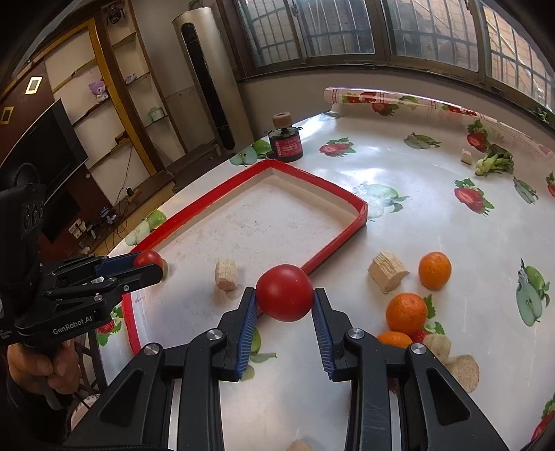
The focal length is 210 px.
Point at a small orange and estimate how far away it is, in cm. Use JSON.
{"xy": [434, 268], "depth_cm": 15.6}
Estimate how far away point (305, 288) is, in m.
0.11
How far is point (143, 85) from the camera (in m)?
1.23
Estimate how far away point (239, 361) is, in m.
0.07
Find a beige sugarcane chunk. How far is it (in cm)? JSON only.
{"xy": [386, 270], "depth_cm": 17.3}
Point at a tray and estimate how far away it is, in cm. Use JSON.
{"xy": [274, 213], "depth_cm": 28.8}
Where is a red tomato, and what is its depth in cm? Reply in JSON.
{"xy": [284, 288], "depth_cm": 10.9}
